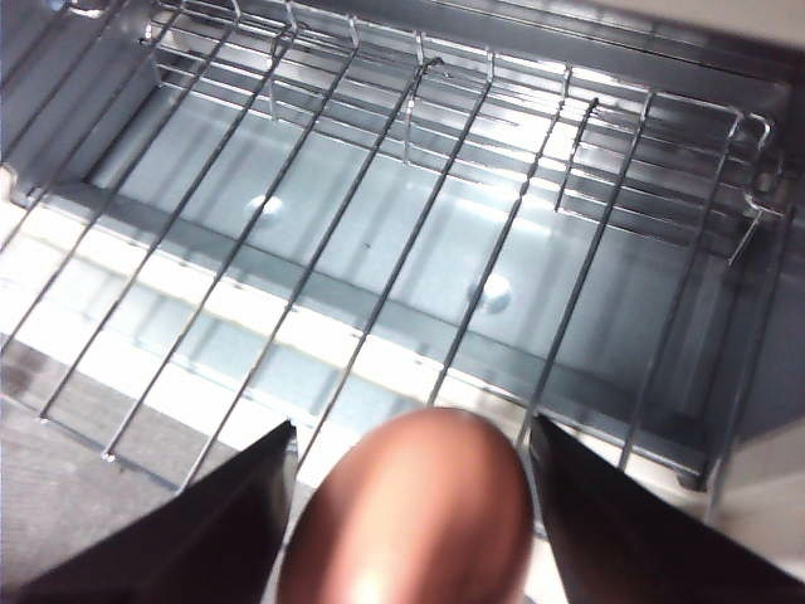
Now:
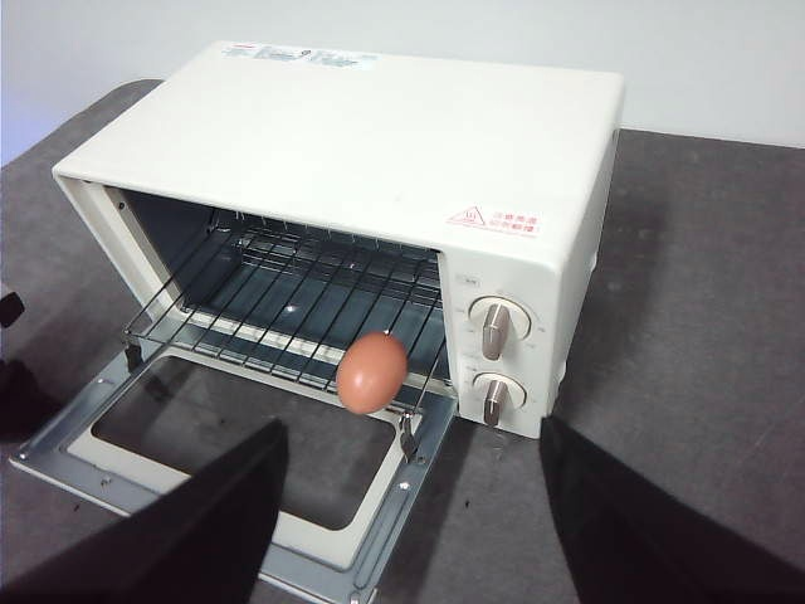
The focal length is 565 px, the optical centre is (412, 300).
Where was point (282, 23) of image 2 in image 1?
out of view
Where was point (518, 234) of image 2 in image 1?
out of view
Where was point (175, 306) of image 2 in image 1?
out of view
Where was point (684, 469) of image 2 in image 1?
out of view
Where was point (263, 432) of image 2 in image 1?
on the gripper
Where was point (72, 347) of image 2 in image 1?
out of view
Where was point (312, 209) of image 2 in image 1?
out of view
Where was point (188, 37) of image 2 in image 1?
out of view
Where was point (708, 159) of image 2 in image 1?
out of view
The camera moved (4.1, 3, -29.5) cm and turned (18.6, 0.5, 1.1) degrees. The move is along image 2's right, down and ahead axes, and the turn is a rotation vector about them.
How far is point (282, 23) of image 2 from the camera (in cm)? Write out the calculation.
Match in image 1: out of view, so can't triangulate
Estimated depth ~ 77.5 cm
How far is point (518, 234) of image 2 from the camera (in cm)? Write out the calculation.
Match in image 1: out of view, so can't triangulate
Estimated depth ~ 29.8 cm
